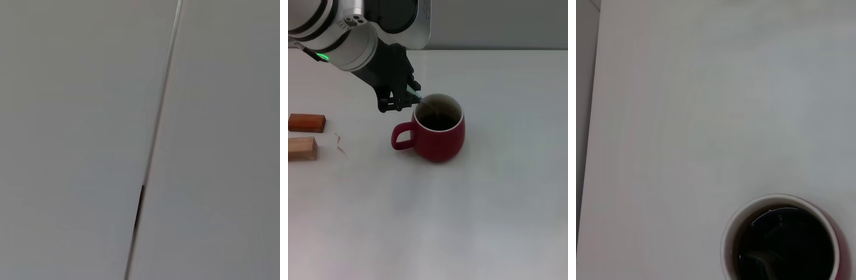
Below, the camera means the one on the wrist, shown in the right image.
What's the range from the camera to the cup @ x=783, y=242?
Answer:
Looks like 12.2 in.
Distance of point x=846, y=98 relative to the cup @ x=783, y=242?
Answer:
Approximately 6.0 in.
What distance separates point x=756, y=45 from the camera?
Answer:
Its depth is about 16.2 in.
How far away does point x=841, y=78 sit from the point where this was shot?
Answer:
The camera is 14.2 in from point x=841, y=78.
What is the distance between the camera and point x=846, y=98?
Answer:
Maybe 13.9 in.
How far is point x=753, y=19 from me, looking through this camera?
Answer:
It's about 16.8 in away.
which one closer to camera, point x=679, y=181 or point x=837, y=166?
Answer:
It looks like point x=837, y=166 is nearer.
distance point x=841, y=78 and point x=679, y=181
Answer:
Around 7.7 in, point to point.
